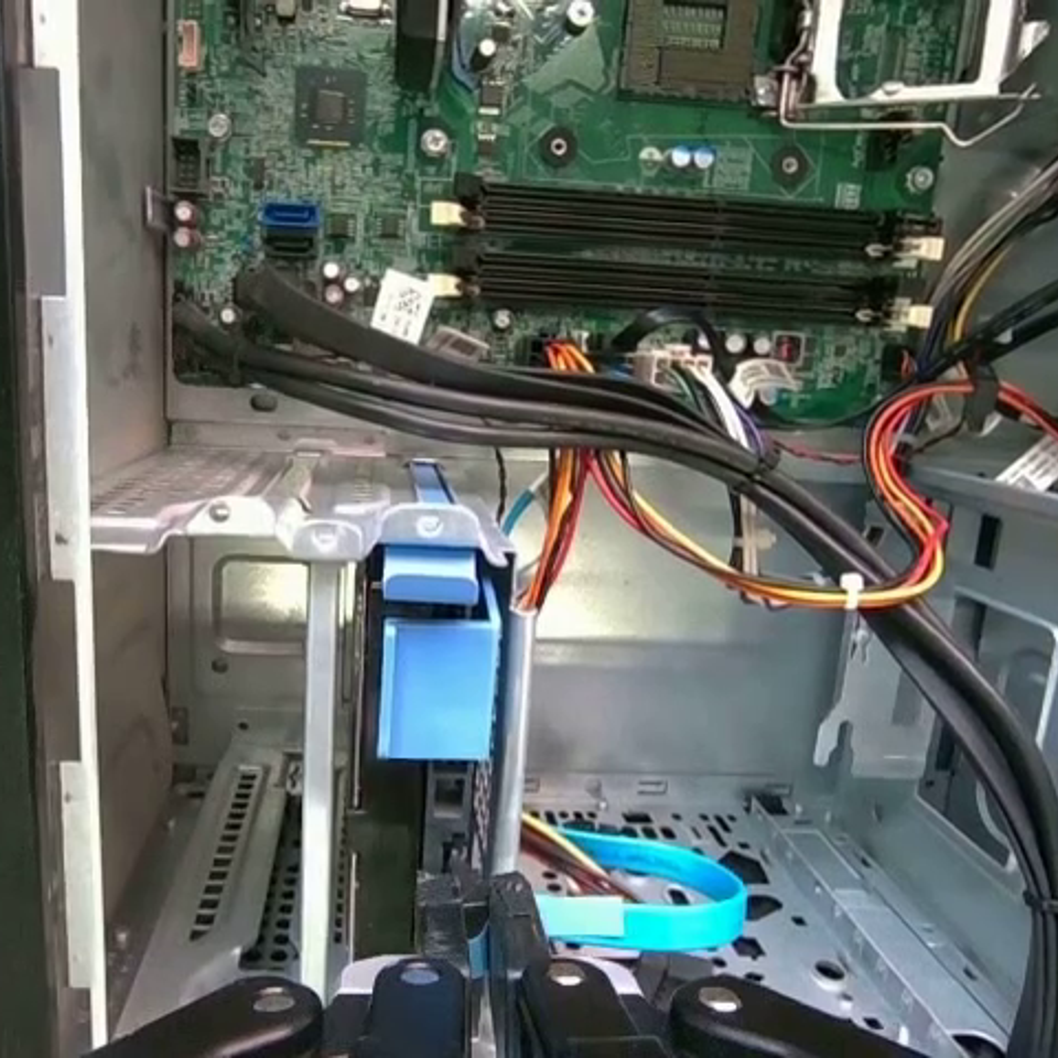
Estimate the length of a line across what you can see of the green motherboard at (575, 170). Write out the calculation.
Physical span ≈ 21.6 cm
Edge pixels: (173, 97), (854, 221)
Span in the image = √((854 - 173)² + (221 - 97)²) = 692 px
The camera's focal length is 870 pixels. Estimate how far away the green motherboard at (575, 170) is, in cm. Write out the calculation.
Depth = focal length · physical span / span in the image = 870 · 21.6 / 692 = 27.2 cm
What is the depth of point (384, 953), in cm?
17.3
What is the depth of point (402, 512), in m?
0.15
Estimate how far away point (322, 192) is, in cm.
27.0
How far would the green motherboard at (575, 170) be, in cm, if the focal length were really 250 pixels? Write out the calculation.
Depth = focal length · physical span / span in the image = 250 · 21.6 / 692 = 7.8 cm
